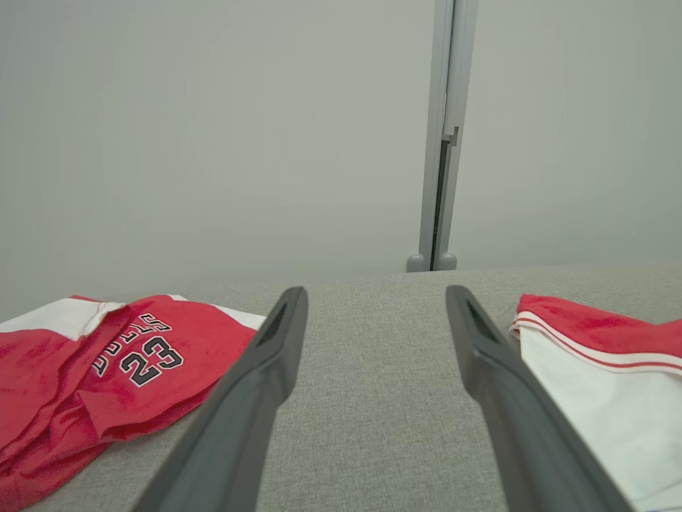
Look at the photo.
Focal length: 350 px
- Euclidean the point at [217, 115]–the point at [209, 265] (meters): 0.30
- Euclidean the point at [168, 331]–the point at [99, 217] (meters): 0.54
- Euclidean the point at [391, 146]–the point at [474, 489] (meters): 0.60
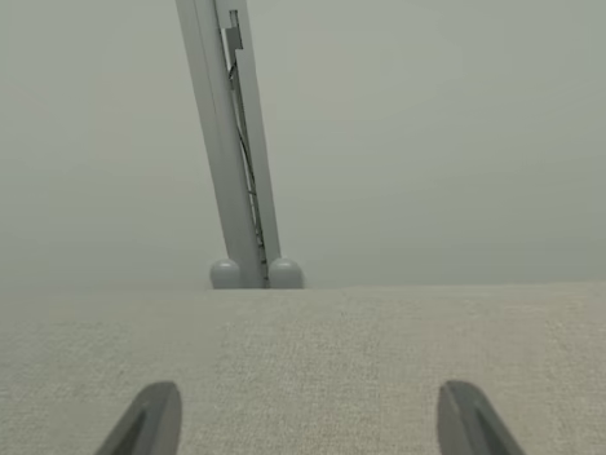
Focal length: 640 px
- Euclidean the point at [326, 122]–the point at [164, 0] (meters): 0.20
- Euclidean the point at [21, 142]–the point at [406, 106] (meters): 0.44
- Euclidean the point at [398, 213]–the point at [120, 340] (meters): 0.41
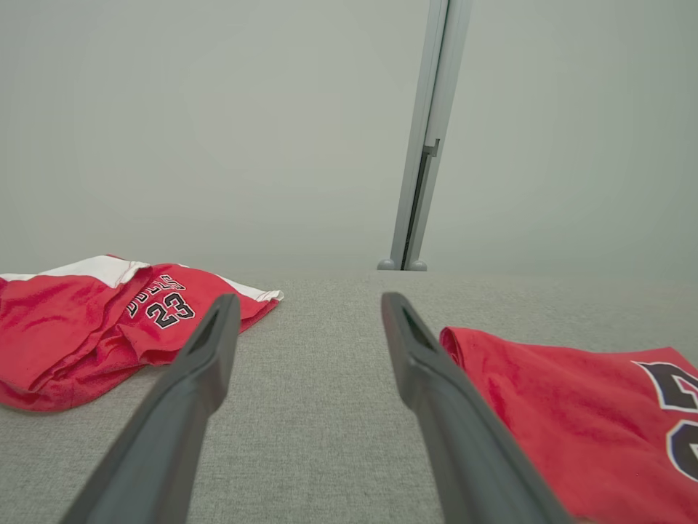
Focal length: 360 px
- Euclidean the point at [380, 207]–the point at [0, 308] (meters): 0.65
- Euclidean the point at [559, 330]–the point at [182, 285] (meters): 0.38
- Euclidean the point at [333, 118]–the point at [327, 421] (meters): 0.60
